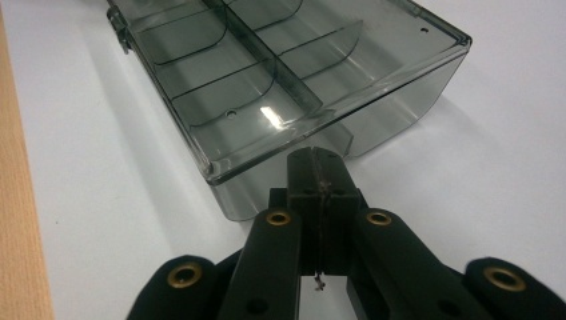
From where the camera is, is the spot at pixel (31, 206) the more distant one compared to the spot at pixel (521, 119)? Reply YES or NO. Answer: NO.
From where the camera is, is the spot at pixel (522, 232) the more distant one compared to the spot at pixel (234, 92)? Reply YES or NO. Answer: NO.
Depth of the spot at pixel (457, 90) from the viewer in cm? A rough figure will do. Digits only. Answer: 17
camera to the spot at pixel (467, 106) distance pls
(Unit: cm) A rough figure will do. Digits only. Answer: 17
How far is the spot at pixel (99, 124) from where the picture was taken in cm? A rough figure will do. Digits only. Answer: 16
